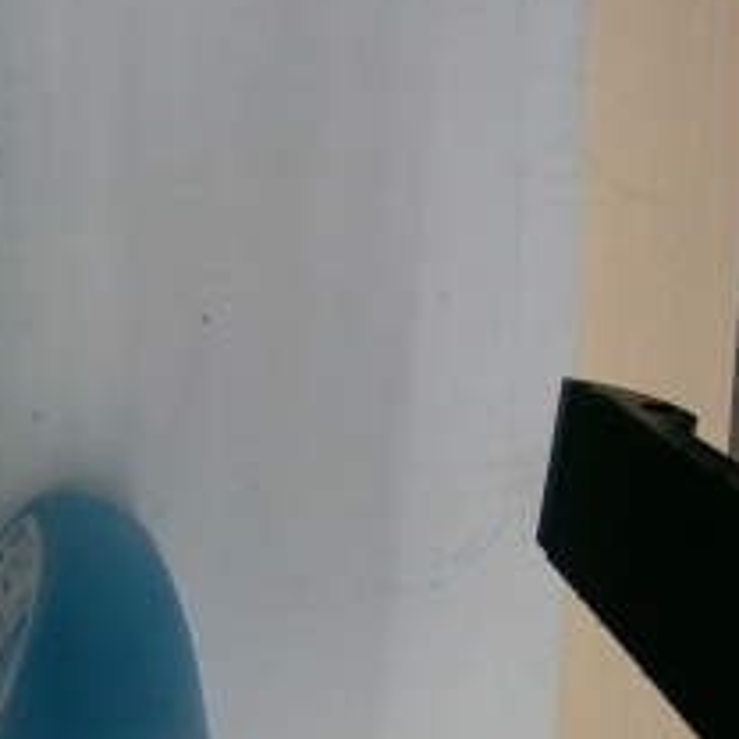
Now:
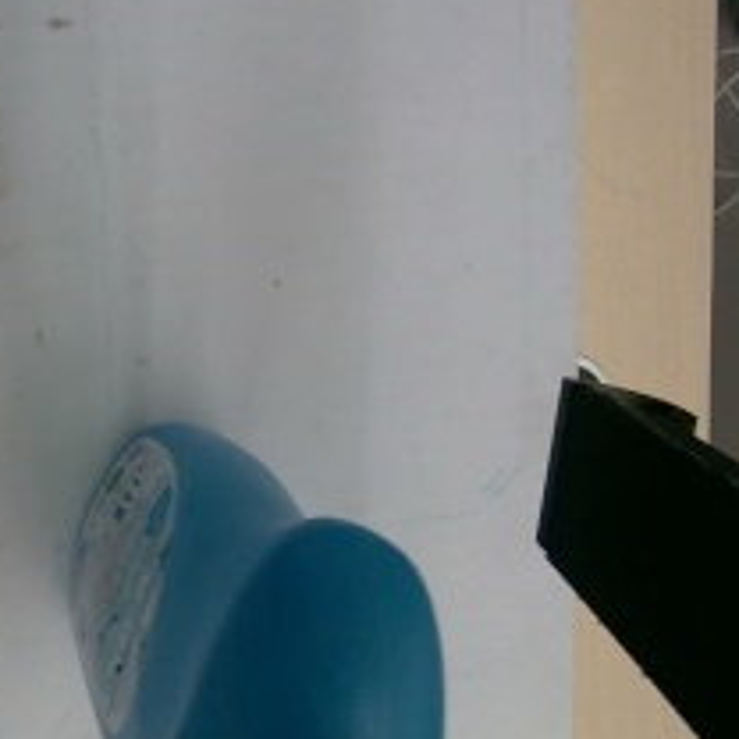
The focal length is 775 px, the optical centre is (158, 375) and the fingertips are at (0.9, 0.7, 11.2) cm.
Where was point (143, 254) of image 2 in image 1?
[36, 285]
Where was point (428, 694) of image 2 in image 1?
out of view
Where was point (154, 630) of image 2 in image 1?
out of view
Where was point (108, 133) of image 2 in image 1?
out of view
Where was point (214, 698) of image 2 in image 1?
out of view
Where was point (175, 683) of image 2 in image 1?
out of view
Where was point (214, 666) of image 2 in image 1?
out of view
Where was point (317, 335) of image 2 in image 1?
[253, 382]
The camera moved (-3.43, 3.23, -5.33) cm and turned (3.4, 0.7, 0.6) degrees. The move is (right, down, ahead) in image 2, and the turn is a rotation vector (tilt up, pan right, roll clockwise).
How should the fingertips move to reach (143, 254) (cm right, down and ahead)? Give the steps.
In image 1: (36, 285)
Lens distortion: small
Without the rotation = (36, 285) rotated by (-3.4, -0.7, -0.6) degrees = (26, 333)
Parallax in x = 26 - 143 = -117 px
Pixels from centre = 26 - 158 = -132 px
Depth = (focal length × move right - pixels from centre × move ahead) / parallax = (775 × (-3.43) - (-132) × (-5.33)) / (-117) = (-2658.25 - 703.56) / (-117) = -3361.81 / (-117) = 28.7 cm
Right of the camera = (x - centre x) × depth / focal length = (143 - 158) × 28.7 / 775 = -0.6 cm
Down from the camera = (y - centre y) × depth / focal length = (254 - 375) × 28.7 / 775 = -4.5 cm
Offset = (right, down, depth) - fingertips = (-0.6, -4.5, 28.7) - (0.9, 0.7, 11.2) = (-1.5, -5.2, 17.5) cm
If I closed now, would that point be between the fingertips? no
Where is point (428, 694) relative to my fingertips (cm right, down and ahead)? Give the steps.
In image 1: out of view, so can't triangulate
Depth ≈ 14.1 cm
Right of the camera = (x - centre x) × depth / focal length = (428 - 158) × 14.1 / 775 = 4.9 cm
Down from the camera = (y - centre y) × depth / focal length = (694 - 375) × 14.1 / 775 = 5.8 cm
Offset = (right, down, depth) - fingertips = (4.9, 5.8, 14.1) - (0.9, 0.7, 11.2) = (4.0, 5.1, 2.9) cm
If I closed now, would that point be between the fingertips? no
